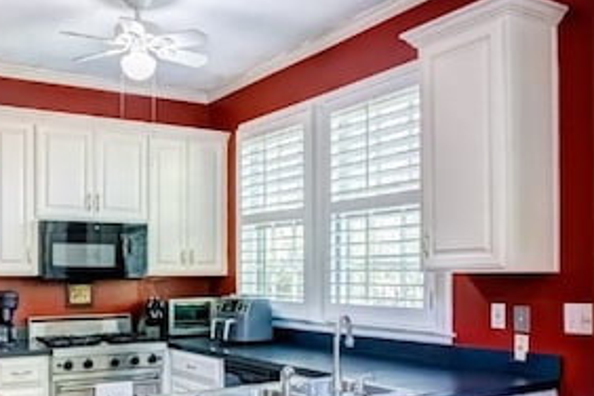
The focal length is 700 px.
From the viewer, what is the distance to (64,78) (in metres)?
5.02

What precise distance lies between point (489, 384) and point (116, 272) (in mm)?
2872

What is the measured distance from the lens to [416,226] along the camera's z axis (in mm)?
3639

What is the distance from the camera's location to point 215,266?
525 centimetres

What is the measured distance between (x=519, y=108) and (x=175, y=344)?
265 centimetres

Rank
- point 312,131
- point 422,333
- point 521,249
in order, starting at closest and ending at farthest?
point 521,249
point 422,333
point 312,131

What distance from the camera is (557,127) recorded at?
2928 millimetres

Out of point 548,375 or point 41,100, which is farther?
point 41,100

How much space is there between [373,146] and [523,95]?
3.94ft

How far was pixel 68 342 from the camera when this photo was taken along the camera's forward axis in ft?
14.6

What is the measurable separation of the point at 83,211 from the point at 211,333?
3.91 feet

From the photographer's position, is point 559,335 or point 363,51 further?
point 363,51

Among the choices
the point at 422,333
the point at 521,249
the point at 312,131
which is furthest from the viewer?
the point at 312,131

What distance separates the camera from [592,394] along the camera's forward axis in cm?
270

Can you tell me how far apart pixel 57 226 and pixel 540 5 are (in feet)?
10.3

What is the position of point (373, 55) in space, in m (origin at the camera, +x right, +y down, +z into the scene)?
(0.41, -0.76, 4.01)

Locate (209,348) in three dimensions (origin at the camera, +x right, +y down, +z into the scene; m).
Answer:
(-0.53, 0.91, 4.16)

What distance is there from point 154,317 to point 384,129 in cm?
221

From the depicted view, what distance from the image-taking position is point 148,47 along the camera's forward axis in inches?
138

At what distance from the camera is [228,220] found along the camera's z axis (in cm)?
531

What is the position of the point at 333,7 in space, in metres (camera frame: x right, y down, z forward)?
(0.19, -0.99, 3.93)

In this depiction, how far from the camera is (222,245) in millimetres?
5281

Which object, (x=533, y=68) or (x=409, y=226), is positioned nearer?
(x=533, y=68)
